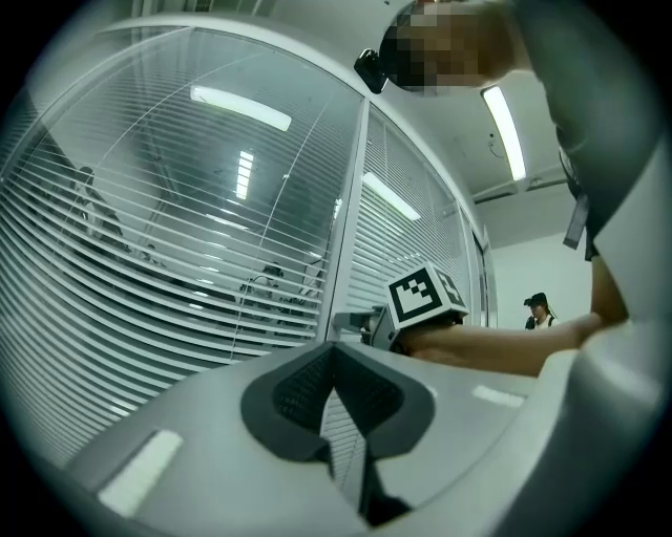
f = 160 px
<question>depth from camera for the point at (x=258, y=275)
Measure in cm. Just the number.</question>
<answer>27.5</answer>
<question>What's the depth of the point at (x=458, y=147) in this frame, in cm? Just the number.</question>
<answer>183.9</answer>
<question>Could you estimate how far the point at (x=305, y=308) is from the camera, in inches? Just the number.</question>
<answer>12.3</answer>
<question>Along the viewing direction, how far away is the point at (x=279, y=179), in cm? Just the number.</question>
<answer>33.0</answer>
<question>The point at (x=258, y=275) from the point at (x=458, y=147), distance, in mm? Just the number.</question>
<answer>3320</answer>
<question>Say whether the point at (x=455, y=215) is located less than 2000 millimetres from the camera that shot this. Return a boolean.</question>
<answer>True</answer>
